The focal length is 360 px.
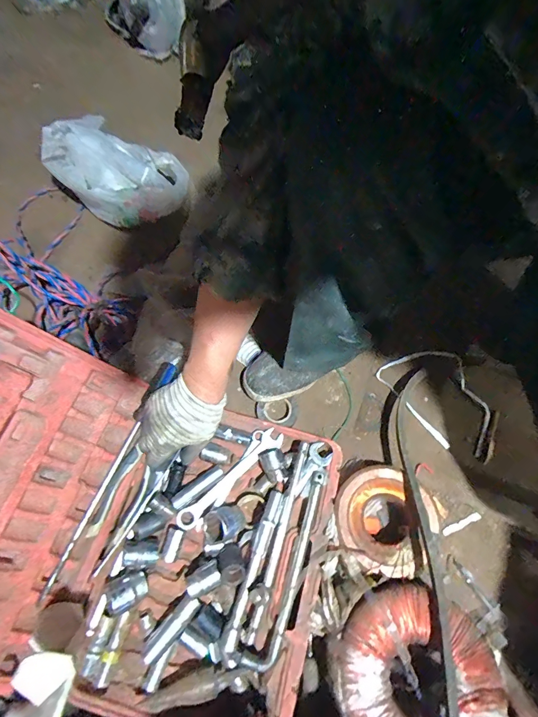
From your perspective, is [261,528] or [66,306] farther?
[66,306]

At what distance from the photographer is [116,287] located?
0.67m

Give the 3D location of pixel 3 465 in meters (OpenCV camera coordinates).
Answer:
(-0.331, 0.133, 0.445)

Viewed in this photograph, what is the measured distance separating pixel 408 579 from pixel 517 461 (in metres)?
0.26

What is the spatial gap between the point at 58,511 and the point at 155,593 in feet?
0.54

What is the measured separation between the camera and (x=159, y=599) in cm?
46.6

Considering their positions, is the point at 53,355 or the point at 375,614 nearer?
the point at 375,614

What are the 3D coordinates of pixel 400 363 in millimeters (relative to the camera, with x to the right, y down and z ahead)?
(228, 9, 622)

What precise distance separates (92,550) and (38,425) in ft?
0.59

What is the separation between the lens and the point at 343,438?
57.1cm

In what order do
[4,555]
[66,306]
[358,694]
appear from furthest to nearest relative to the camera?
[66,306], [4,555], [358,694]

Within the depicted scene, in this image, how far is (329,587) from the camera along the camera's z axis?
44.7cm

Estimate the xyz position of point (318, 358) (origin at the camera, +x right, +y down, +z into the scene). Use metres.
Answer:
(0.069, 0.000, 0.497)

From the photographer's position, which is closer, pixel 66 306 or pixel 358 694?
pixel 358 694

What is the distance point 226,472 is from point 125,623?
0.732 ft

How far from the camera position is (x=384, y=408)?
0.60m

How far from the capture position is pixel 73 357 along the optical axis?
47.9cm

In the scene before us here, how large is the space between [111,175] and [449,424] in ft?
2.58

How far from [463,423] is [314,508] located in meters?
0.29

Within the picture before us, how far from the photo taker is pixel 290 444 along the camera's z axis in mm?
558

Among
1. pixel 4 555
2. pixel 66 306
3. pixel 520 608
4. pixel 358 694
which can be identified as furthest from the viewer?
pixel 66 306

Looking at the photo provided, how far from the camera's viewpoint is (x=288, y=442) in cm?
55.9

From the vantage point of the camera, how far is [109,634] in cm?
45.6
